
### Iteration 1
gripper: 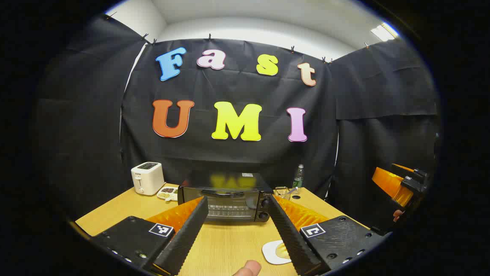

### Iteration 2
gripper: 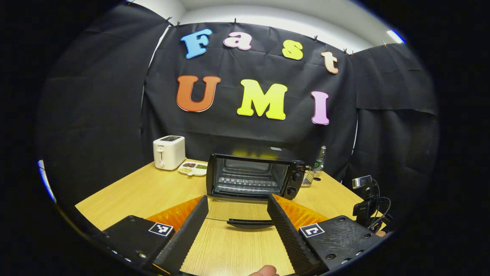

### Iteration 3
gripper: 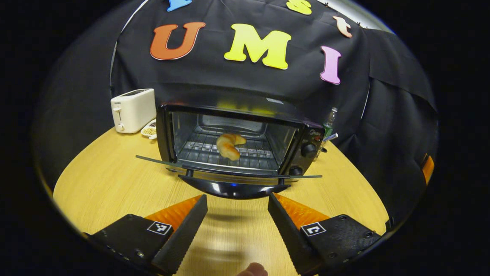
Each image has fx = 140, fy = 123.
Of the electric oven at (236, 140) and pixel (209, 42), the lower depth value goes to the electric oven at (236, 140).
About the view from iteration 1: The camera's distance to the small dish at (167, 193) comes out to 56.7 cm.
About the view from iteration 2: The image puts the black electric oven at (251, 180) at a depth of 52.7 cm.
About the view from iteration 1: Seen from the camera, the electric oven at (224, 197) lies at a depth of 40.6 cm.
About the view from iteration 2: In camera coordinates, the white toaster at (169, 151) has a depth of 55.1 cm.
